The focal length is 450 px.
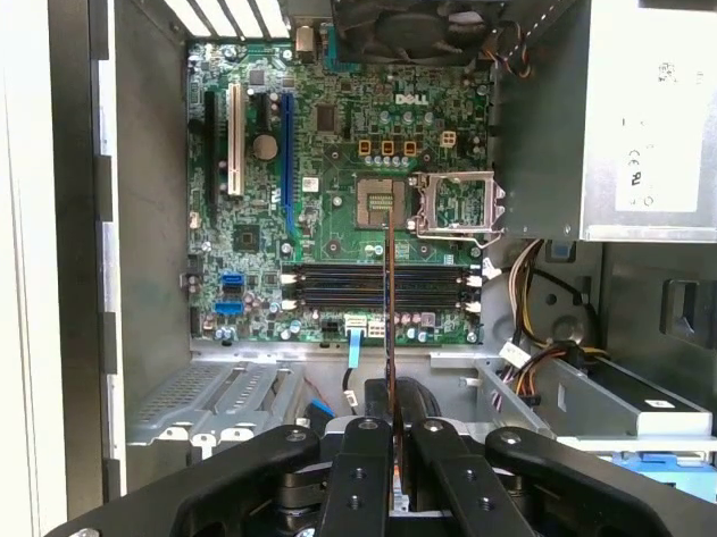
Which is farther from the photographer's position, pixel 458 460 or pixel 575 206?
pixel 575 206

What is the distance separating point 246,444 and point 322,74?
32.4cm

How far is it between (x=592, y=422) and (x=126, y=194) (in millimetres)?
327

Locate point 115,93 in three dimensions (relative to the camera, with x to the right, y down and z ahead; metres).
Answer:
(-0.118, -0.085, 0.216)

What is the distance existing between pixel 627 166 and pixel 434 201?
0.509 feet

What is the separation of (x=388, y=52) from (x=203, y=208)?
18.9cm

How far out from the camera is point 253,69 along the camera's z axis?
1.187 ft

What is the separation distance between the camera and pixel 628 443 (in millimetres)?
234

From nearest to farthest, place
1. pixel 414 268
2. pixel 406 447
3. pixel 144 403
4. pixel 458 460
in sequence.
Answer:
pixel 458 460 → pixel 406 447 → pixel 144 403 → pixel 414 268

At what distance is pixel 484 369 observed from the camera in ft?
1.179

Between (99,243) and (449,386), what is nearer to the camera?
(99,243)

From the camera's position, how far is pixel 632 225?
23.2 centimetres

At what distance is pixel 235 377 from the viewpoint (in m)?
0.344

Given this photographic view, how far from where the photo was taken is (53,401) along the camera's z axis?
15.53 inches

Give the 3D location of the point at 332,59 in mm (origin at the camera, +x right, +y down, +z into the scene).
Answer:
(-21, -168, 361)

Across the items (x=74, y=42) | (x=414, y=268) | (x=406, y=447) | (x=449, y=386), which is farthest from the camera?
(x=449, y=386)

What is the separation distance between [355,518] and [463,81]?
0.357m

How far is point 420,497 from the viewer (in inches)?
4.06

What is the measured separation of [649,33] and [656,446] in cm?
21.4

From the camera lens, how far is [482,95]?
0.365m

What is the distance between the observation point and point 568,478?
9.1cm

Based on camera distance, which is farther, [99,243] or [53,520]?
[53,520]

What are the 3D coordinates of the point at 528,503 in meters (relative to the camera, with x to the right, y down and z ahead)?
(0.039, 0.053, 0.101)
